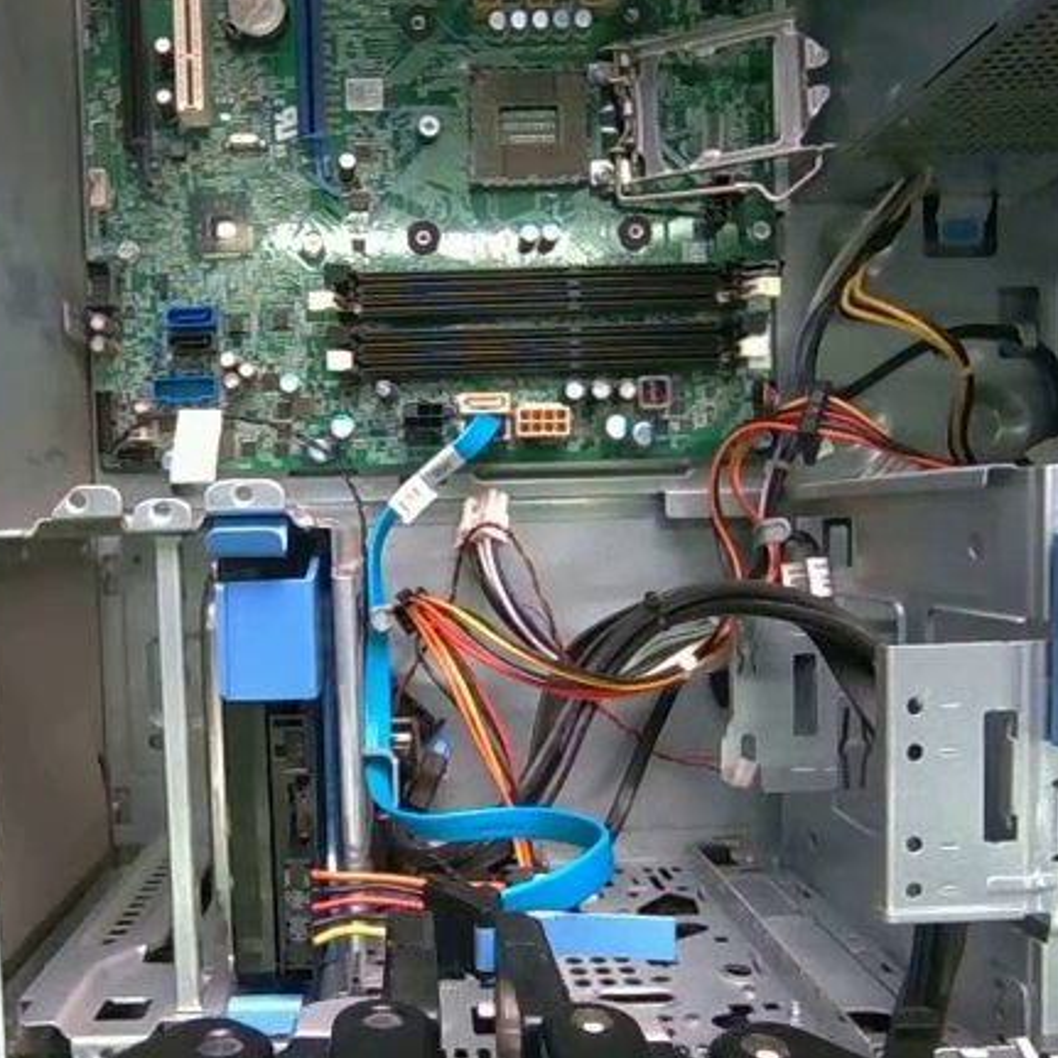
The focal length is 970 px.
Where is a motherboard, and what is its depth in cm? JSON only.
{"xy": [366, 236], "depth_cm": 35.1}
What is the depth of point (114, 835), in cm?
36.4
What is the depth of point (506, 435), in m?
0.35
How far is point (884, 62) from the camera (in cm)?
28.2
